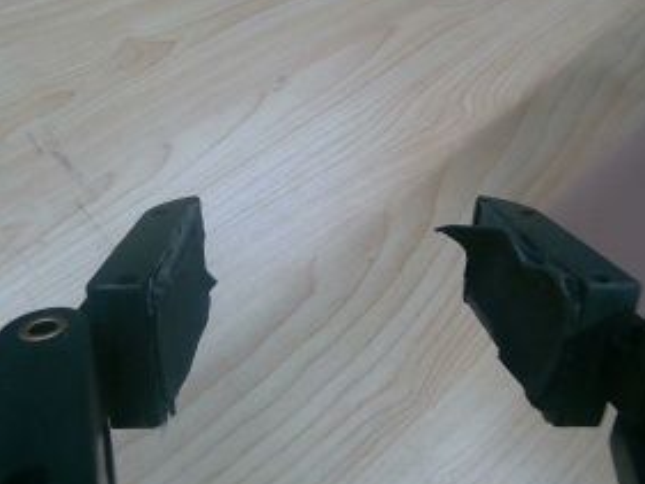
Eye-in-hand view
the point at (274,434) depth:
20.1 centimeters
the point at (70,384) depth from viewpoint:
6.0 centimeters
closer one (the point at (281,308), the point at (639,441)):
The point at (639,441)
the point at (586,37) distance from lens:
37.1 centimeters
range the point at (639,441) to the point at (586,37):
38.0 centimeters
